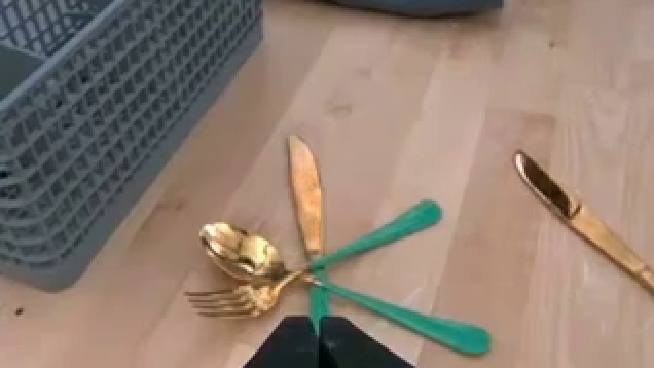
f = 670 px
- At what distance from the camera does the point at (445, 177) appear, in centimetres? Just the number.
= 45.1
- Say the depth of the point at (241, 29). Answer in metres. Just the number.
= 0.539
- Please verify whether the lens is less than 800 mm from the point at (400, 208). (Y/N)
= Y
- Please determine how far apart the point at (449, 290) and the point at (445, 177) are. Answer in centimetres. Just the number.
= 9.4
